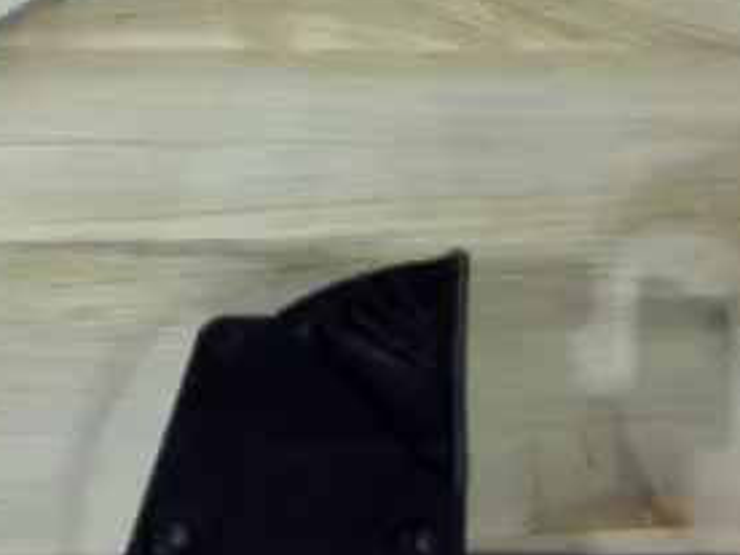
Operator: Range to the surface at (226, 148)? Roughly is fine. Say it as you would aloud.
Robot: Forty-seven centimetres
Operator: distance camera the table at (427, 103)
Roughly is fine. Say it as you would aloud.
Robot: Forty-seven centimetres
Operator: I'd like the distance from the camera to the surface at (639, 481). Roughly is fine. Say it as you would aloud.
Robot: Forty-five centimetres
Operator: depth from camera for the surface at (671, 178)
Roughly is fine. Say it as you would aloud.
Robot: Forty-six centimetres
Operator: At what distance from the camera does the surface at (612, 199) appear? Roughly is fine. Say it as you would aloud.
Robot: Forty-six centimetres
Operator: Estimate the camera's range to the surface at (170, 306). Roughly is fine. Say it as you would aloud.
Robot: Forty-six centimetres
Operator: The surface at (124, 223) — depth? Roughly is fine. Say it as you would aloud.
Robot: Forty-seven centimetres
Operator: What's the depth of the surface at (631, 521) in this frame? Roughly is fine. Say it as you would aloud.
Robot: Forty-five centimetres
